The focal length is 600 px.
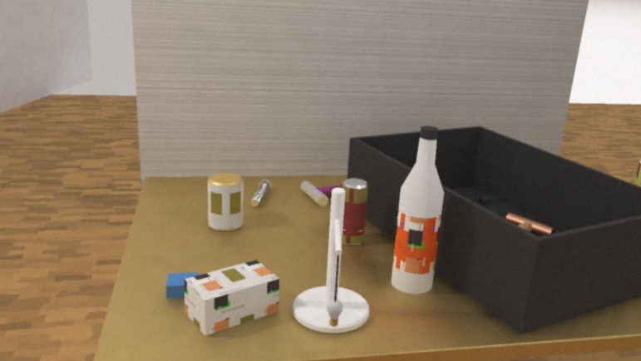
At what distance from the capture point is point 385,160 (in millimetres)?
1294

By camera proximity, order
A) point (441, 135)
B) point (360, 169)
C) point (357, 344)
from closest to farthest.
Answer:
point (357, 344) < point (360, 169) < point (441, 135)

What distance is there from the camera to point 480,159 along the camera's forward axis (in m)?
1.591

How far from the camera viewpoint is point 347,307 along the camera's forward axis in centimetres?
100.9

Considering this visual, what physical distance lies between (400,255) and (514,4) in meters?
0.881

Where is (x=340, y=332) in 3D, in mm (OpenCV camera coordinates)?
(32, 242, 959)

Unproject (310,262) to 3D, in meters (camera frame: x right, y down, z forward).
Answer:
(-0.020, 0.161, 1.184)

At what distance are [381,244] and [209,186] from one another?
0.385 m

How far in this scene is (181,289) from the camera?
1.036m

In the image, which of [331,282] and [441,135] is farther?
[441,135]

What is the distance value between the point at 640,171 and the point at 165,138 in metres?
1.121

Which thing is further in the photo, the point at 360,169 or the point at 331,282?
the point at 360,169

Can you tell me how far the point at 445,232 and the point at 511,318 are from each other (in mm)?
208

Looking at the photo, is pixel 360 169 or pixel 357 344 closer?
pixel 357 344

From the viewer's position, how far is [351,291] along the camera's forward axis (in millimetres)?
1058

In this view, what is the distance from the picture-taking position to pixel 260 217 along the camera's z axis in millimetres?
1379

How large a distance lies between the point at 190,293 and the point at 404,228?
0.379 metres

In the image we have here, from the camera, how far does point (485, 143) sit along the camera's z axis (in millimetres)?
1567

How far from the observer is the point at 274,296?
0.998 metres

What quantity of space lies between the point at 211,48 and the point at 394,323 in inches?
33.74

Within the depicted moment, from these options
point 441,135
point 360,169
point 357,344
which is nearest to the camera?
point 357,344

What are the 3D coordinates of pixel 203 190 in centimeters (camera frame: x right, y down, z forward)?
(-29.4, 2.6, 151.7)

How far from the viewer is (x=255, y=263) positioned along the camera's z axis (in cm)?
103.6
